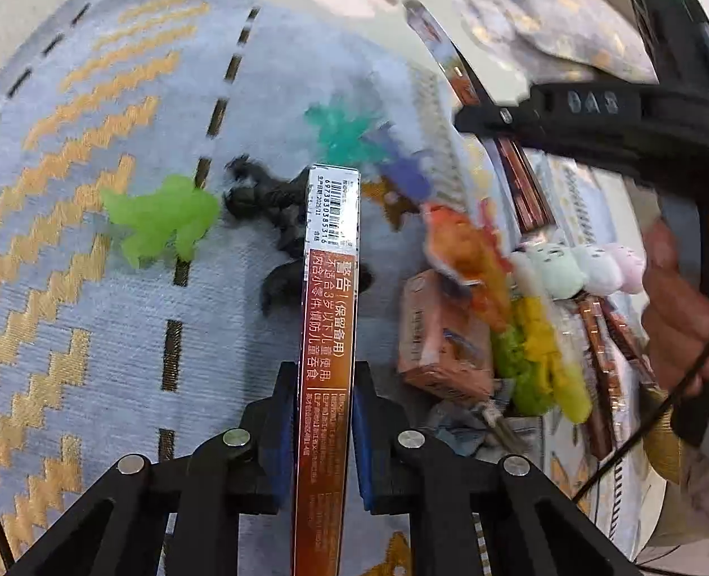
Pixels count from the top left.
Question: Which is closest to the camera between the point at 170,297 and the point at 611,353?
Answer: That's the point at 170,297.

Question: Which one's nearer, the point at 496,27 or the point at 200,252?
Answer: That's the point at 200,252.

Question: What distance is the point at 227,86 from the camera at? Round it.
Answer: Roughly 6 inches from the viewpoint.

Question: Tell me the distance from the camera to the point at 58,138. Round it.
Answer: Roughly 4 inches.

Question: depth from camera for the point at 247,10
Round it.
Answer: The point at 247,10 sits about 8 inches away.

